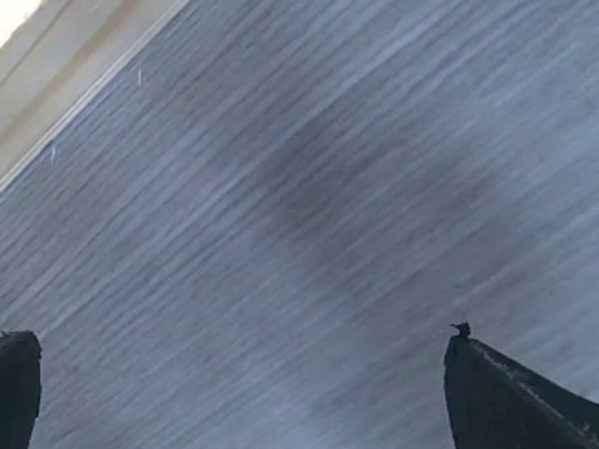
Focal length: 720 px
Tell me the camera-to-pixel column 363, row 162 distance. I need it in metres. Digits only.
0.200
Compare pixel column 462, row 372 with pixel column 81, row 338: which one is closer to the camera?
pixel column 462, row 372
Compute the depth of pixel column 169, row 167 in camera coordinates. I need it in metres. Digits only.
0.217
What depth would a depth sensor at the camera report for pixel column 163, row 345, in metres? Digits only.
0.221
